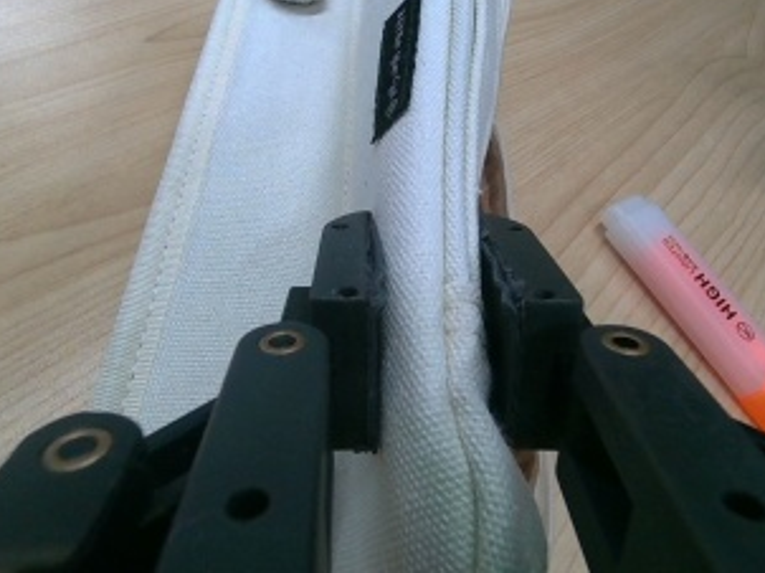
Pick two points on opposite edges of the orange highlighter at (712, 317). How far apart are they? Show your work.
True size ≈ 2.1 cm
Opposite edges: (689, 339), (732, 300)
Size in the image = √((732 − 689)² + (339 − 300)²) = 58 px
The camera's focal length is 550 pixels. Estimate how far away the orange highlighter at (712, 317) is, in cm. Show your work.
Depth = focal length × true size / size in the image = 550 × 2.1 / 58 = 19.9 cm
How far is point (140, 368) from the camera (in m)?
0.14
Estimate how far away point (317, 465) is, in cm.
5.5
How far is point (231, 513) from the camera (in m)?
0.05
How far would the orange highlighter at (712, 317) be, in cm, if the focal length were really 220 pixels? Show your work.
Depth = focal length × true size / size in the image = 220 × 2.1 / 58 = 8.0 cm
